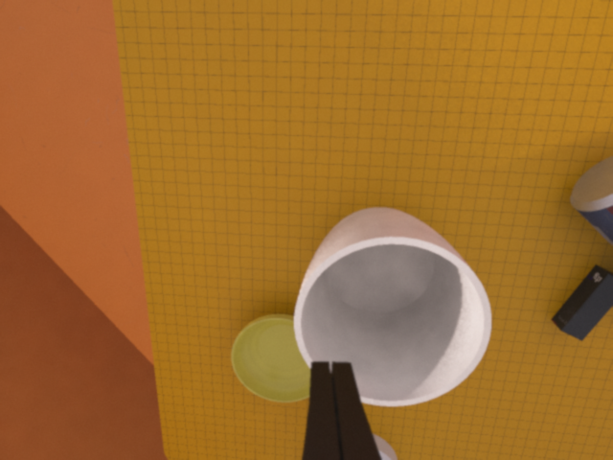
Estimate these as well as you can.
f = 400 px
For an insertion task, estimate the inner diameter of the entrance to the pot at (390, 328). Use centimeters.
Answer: 10.9
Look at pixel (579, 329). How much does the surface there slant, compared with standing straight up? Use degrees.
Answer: 90
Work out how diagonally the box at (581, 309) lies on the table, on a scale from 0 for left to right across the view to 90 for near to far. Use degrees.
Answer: 65
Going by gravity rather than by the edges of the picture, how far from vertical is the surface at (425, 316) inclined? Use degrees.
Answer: 9
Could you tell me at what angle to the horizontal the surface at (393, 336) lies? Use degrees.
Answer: 82
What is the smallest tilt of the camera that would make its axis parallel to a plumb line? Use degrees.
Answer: 20
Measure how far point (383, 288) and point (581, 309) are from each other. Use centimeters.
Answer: 15.4
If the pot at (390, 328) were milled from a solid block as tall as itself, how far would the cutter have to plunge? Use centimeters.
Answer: 9.5
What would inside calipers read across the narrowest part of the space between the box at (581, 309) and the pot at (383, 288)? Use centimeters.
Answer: 10.2
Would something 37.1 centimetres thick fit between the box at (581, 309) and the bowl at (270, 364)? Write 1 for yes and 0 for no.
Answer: 0
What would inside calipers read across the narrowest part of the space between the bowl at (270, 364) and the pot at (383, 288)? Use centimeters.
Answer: 2.3
